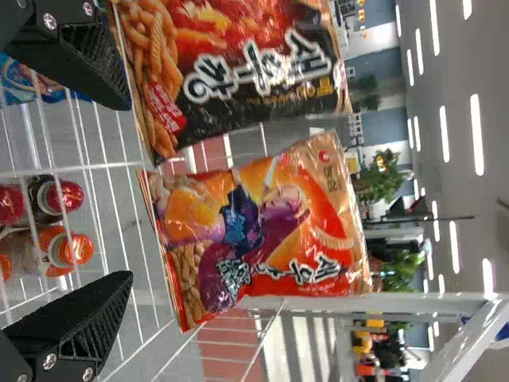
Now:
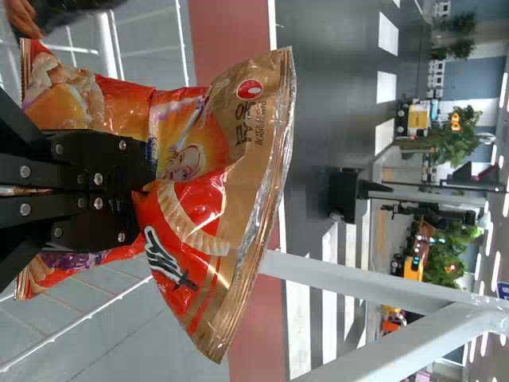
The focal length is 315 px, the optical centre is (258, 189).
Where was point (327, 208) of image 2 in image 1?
hidden
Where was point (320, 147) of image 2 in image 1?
hidden
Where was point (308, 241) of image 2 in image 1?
hidden
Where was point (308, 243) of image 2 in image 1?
hidden
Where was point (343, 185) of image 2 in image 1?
hidden
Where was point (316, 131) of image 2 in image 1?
hidden
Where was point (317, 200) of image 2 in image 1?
hidden
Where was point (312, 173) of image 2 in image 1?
hidden
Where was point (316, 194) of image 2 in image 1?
hidden
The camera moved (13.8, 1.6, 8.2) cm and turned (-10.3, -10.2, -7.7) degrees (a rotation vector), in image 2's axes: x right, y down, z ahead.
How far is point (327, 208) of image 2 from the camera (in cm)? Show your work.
In image 1: hidden, so can't triangulate
Depth by eye ≈ 346.8 cm
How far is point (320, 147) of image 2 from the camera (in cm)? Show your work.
In image 1: hidden, so can't triangulate
Depth by eye ≈ 314.2 cm
